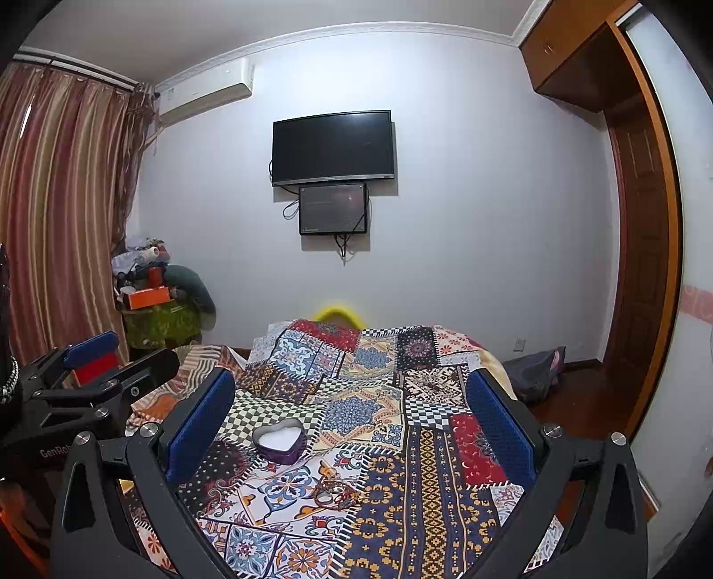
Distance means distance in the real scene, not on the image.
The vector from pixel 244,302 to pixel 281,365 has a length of 114.4 cm.
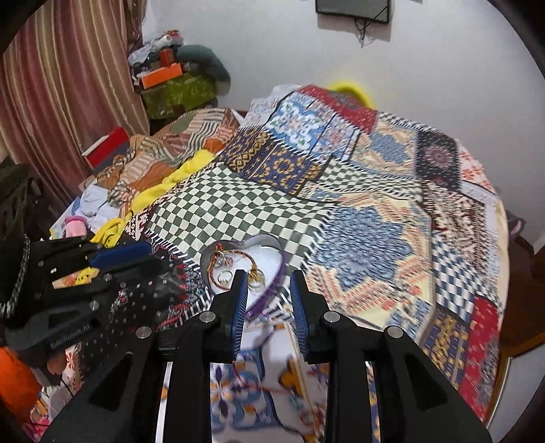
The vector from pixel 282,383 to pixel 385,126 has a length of 67.9 cm.
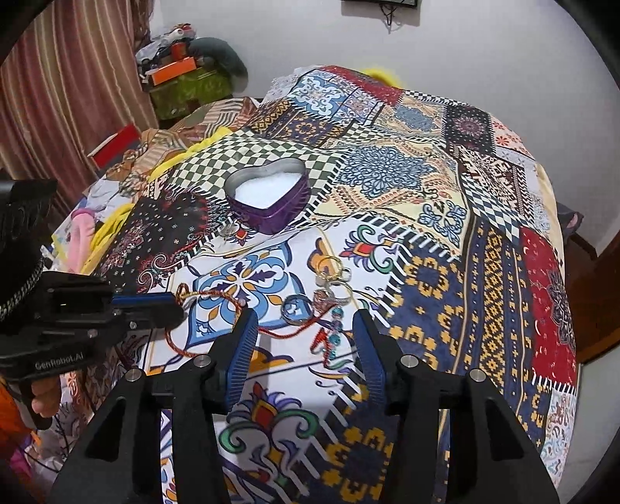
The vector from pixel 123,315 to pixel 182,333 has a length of 4.4 cm.
